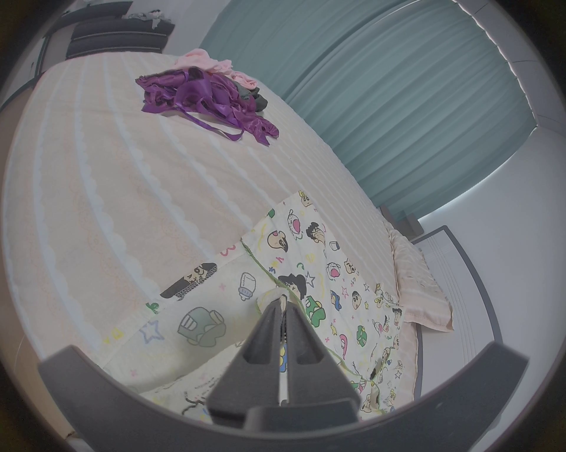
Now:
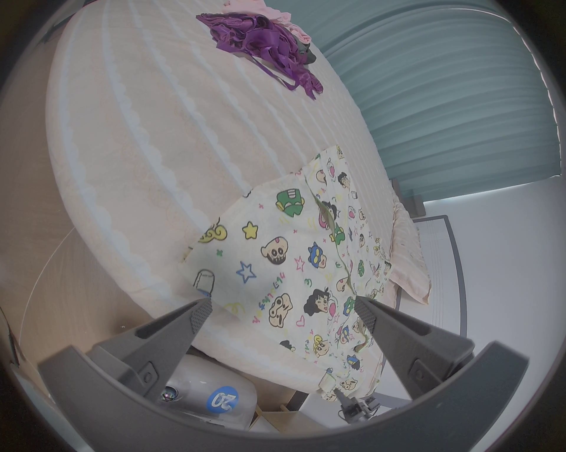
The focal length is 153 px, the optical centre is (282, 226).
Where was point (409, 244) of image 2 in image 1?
[416, 273]
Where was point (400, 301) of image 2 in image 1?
[422, 338]
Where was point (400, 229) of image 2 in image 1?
[402, 260]
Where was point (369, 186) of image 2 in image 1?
[354, 225]
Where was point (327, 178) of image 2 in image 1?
[287, 239]
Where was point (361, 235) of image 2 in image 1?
[354, 293]
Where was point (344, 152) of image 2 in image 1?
[313, 196]
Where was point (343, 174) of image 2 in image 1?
[314, 224]
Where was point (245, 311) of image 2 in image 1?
out of view
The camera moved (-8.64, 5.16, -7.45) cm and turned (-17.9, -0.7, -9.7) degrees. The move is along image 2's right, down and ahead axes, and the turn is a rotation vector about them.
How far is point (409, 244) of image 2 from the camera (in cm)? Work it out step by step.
Match in image 1: (416, 273)
Lens distortion: too large to triangulate
Estimated depth ≈ 76.6 cm
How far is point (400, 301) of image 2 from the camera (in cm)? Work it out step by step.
Match in image 1: (422, 338)
Lens distortion: too large to triangulate
Estimated depth ≈ 75.8 cm
